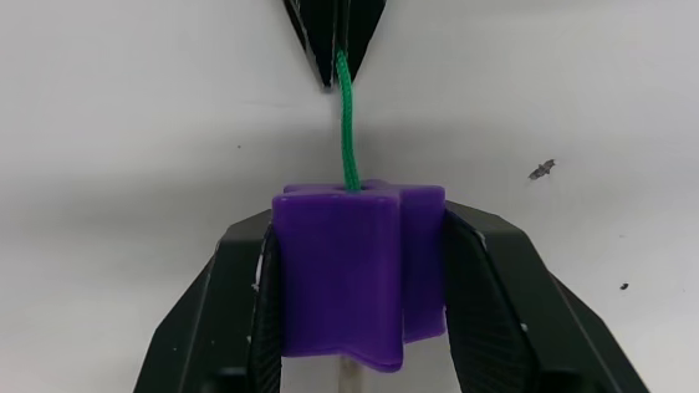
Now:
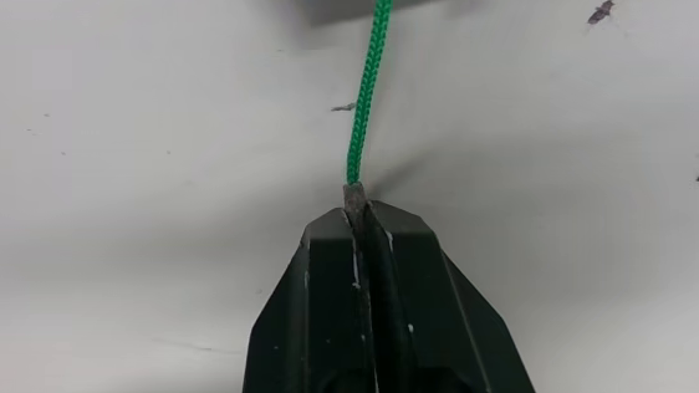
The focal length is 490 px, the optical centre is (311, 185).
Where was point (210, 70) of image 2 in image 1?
[163, 153]
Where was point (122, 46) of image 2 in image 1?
[75, 108]
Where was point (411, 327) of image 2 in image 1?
on the gripper
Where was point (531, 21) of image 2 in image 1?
[479, 170]
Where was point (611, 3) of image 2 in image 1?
[552, 166]
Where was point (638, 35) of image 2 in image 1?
[569, 201]
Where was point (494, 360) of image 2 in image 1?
on the gripper
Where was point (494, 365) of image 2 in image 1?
on the gripper
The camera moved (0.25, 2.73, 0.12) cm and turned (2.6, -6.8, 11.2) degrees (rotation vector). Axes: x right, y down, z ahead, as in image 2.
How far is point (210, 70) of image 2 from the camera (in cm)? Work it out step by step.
Same point in image 1: (163, 153)
Lens distortion: small
Corrected for the turn = (163, 153) rotated by (-2.6, 6.8, -11.2) degrees = (223, 199)
Disparity in y = 199 - 70 = 129 px
Pixels from centre = 199 - 185 = 14 px
Depth = (focal length * move down - pixels from centre * move ahead) / disparity = (490 * 2.73 - 14 * 0.12) / 129 = (1337.7 - 1.68) / 129 = 1336.02 / 129 = 10.4 cm
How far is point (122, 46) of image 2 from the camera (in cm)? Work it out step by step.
Same point in image 1: (75, 108)
Lens distortion: small
Corrected for the turn = (75, 108) rotated by (-2.6, 6.8, -11.2) degrees = (136, 173)
Disparity in y = 173 - 46 = 127 px
Pixels from centre = 173 - 185 = -12 px
Depth = (focal length * move down - pixels from centre * move ahead) / disparity = (490 * 2.73 - (-12) * 0.12) / 127 = (1337.7 - (-1.44)) / 127 = 1339.14 / 127 = 10.5 cm
